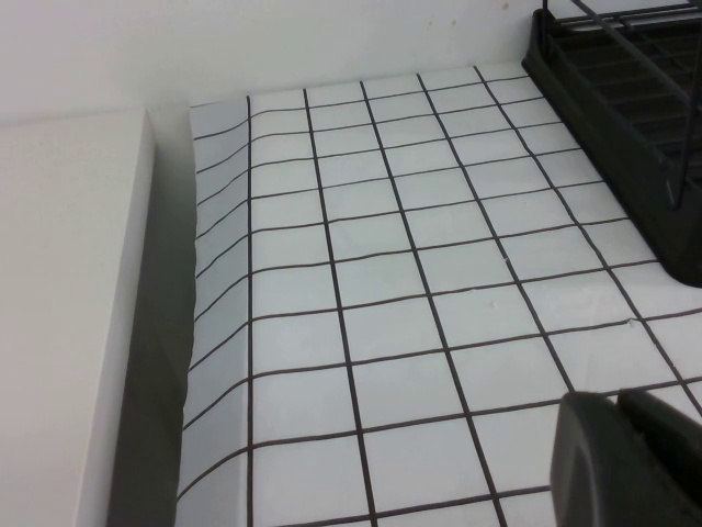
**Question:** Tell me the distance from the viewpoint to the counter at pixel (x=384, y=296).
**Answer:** roughly 47.5 centimeters

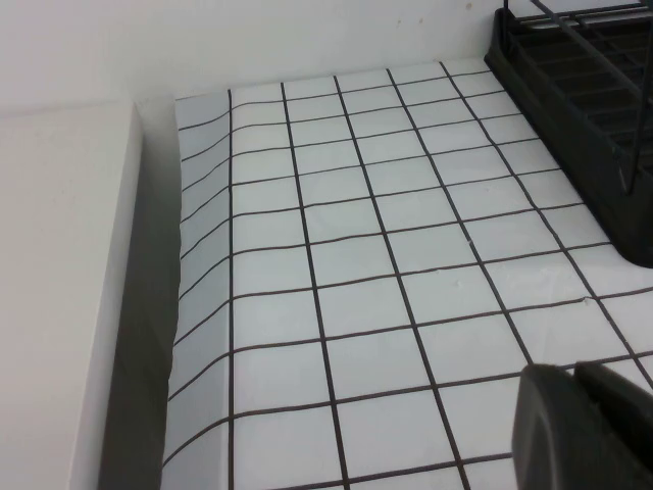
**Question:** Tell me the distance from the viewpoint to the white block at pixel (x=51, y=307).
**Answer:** roughly 46.5 centimeters

